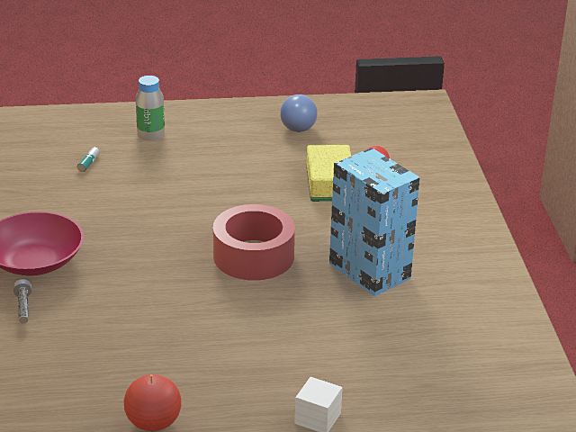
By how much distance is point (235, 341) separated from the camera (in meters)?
1.654

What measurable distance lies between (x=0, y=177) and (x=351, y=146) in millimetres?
524

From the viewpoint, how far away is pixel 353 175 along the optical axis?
168.3 cm

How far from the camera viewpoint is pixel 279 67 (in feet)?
13.713

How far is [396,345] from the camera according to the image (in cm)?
165.5

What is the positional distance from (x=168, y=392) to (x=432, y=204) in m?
0.583

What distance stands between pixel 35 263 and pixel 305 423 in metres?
0.464

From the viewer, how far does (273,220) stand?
180.7 cm

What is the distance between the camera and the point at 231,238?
175.6 centimetres

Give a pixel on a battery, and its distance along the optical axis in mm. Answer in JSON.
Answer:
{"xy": [88, 159], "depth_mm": 1978}

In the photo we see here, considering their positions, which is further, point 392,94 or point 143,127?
point 392,94

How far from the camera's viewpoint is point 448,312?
67.38 inches

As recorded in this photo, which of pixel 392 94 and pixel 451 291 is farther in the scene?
pixel 392 94

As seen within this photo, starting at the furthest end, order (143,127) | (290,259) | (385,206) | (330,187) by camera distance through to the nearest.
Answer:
(143,127)
(330,187)
(290,259)
(385,206)

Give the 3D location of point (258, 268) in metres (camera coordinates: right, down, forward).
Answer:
(-0.038, 0.068, 1.750)

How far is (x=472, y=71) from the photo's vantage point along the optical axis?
4182 mm

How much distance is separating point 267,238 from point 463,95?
2.321 m

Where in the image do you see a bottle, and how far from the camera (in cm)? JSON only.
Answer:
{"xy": [149, 109], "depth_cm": 202.2}

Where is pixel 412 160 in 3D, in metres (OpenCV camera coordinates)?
(0.186, -0.083, 2.020)
